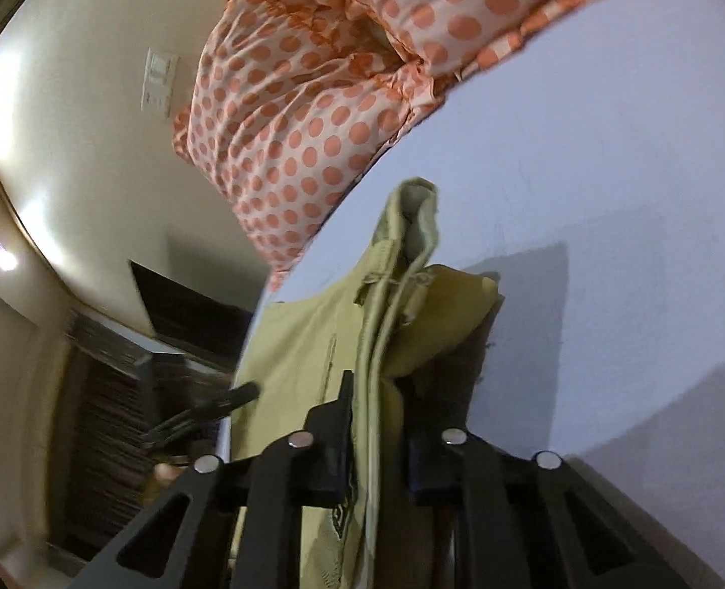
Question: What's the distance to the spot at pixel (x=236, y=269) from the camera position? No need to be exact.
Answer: around 108 cm

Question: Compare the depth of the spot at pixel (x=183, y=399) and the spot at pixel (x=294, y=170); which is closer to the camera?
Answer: the spot at pixel (x=183, y=399)

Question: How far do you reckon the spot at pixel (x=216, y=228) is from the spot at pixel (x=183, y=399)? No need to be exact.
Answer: around 71 cm

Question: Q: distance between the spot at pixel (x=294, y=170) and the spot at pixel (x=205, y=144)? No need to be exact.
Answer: around 25 cm

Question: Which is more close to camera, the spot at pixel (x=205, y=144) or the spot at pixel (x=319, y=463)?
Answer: the spot at pixel (x=319, y=463)

